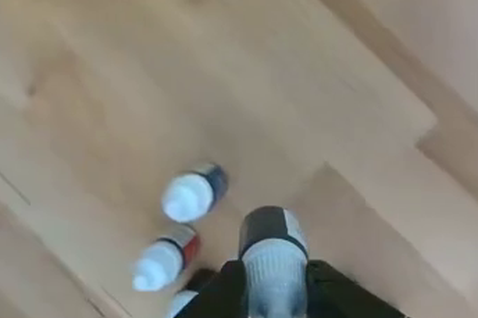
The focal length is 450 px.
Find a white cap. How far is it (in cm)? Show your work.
Position in the image: (157, 267)
Edge pixels: (136, 288), (176, 248)
Size in pixels = √((176 − 136)² + (288 − 248)²) = 57 px
Physical size ≈ 2.4 cm
Depth = focal length × physical size / size in pixels = 450 × 2.4 / 57 = 18.9 cm
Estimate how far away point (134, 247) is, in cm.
22.7
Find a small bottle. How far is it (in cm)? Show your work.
Position in the image: (198, 188)
Edge pixels: (179, 177), (210, 208)
Size in pixels = √((210 − 179)² + (208 − 177)²) = 44 px
Physical size ≈ 1.8 cm
Depth = focal length × physical size / size in pixels = 450 × 1.8 / 44 = 18.4 cm
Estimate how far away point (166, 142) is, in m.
0.209
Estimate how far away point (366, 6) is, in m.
0.176
